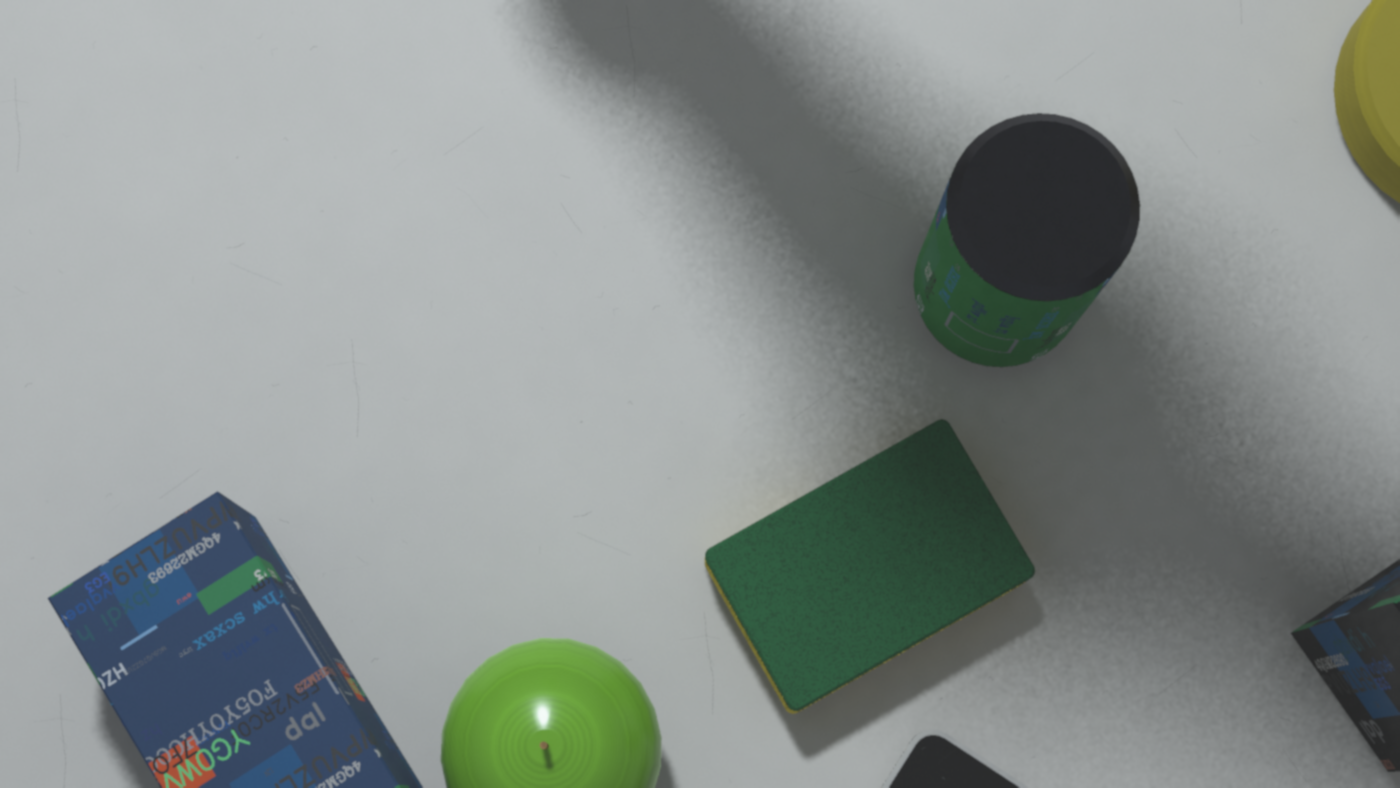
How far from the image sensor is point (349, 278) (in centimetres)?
86.8

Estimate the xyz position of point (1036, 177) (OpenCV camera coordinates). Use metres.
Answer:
(0.114, -0.073, 0.750)

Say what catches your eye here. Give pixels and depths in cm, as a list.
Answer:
- sponge (868, 565): 82.0 cm

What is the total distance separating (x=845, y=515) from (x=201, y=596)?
23.5 cm

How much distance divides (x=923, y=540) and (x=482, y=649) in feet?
0.565

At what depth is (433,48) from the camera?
0.886 m

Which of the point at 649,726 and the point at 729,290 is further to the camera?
the point at 729,290

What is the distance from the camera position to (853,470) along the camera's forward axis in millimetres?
826

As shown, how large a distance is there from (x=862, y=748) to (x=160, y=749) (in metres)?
0.258

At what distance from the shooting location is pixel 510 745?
76.4 centimetres

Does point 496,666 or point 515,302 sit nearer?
point 496,666

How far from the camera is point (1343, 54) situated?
0.873m

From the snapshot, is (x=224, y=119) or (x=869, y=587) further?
(x=224, y=119)

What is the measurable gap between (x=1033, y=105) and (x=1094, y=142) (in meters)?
0.133

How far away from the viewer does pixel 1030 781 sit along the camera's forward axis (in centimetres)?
83.3

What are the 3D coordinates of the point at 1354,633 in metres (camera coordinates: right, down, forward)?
(0.229, 0.084, 0.774)

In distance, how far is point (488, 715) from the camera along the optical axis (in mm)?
770

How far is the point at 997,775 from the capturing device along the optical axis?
82.5cm
